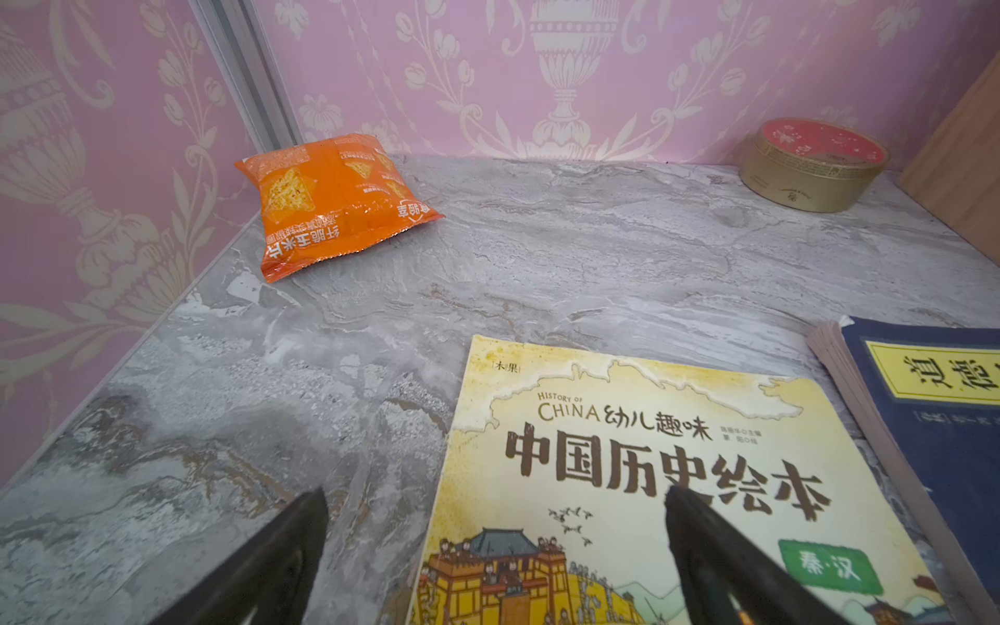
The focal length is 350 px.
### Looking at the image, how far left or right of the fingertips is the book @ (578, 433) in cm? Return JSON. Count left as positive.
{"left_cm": -4.0}

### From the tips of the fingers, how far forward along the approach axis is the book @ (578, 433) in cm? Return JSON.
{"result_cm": 6.6}

